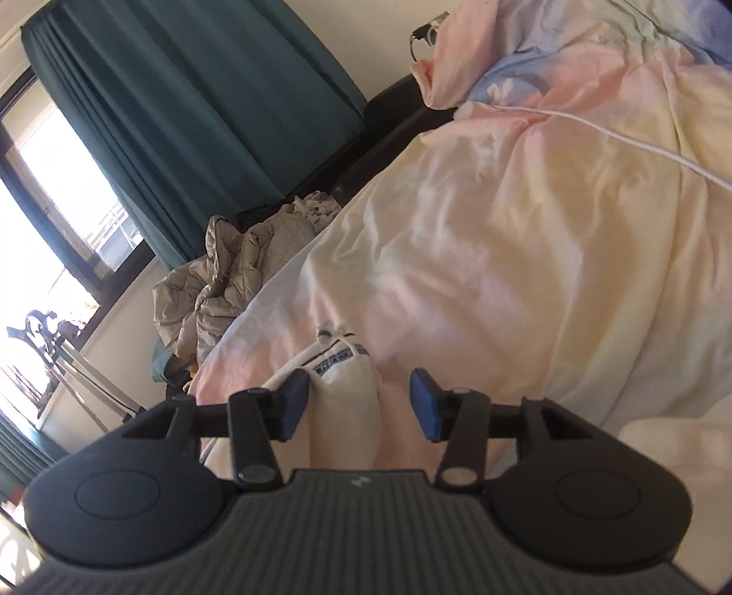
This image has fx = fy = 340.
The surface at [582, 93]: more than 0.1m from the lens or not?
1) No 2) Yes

2

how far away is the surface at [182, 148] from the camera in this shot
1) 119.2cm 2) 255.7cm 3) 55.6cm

1

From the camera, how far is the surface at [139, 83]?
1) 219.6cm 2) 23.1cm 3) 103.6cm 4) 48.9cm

3

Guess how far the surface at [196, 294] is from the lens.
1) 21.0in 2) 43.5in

2

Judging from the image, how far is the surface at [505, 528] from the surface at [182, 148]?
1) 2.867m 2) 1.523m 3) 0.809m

2

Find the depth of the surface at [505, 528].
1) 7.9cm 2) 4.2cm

2

